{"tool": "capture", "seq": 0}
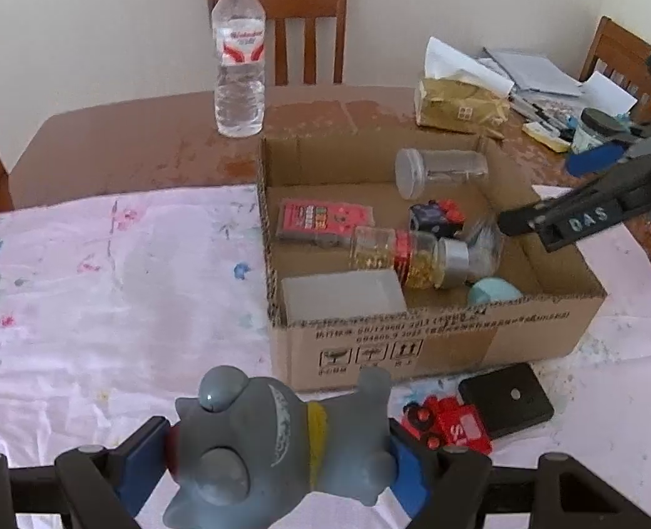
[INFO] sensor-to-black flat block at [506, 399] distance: 0.316 metres
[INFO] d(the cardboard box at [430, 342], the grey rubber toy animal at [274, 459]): 0.205 metres
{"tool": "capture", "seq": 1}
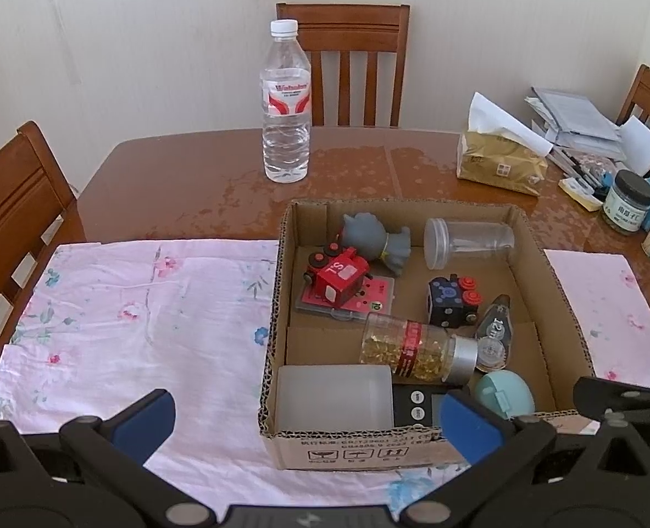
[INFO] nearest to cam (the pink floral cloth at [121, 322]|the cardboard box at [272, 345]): the cardboard box
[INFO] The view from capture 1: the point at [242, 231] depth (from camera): 0.485 metres
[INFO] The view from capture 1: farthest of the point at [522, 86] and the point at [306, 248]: the point at [522, 86]
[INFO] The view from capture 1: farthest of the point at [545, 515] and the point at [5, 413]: the point at [5, 413]
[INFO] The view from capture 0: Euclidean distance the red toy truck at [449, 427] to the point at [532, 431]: 0.083 metres
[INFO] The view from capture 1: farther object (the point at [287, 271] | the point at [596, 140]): the point at [596, 140]
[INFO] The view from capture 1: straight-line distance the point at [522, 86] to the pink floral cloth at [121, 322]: 1.419 metres
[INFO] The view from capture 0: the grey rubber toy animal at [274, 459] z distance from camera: 0.112 metres
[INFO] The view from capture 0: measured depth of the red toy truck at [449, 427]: 0.278 metres
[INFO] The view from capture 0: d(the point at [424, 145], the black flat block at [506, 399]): 0.275 metres
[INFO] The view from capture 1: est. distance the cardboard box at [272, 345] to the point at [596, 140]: 1.201 metres
